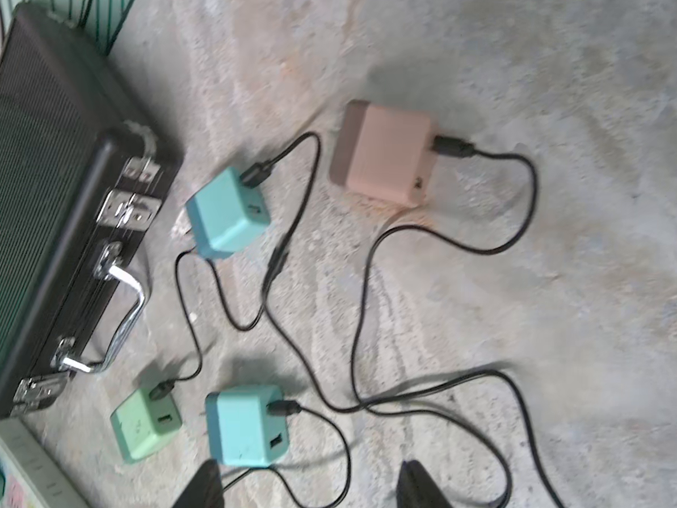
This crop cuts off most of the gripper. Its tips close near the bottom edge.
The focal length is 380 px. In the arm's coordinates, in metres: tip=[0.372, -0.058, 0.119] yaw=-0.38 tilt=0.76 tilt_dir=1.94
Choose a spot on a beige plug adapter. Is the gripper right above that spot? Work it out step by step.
Beige plug adapter: at (382, 161)
Spot straight below the gripper: (428, 389)
Error right in the image ≈ -0.013 m
Error up in the image ≈ 0.103 m
Image right, in the arm's axes = (cos(yaw), sin(yaw)) = (cos(-0.38), sin(-0.38)) = (0.929, -0.371)
Image up, in the arm's axes = (-sin(yaw), cos(yaw)) = (0.371, 0.929)
Move = error right × image right + error up × image up = -0.013 × (0.929, -0.371) + 0.103 × (0.371, 0.929) = (0.026, 0.101) m
Goal = tip + move = (0.372, -0.058) + (0.026, 0.101) = (0.398, 0.043) m
Distance to move = √(0.026² + 0.101²) = 0.104 m
Lined up (within 0.02 m)? 0.104 ≥ 0.02, so no
